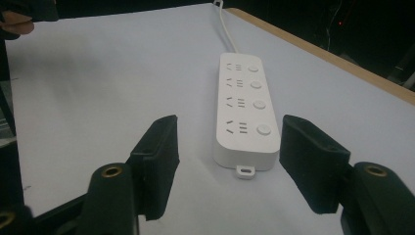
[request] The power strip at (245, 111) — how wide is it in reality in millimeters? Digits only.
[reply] 66
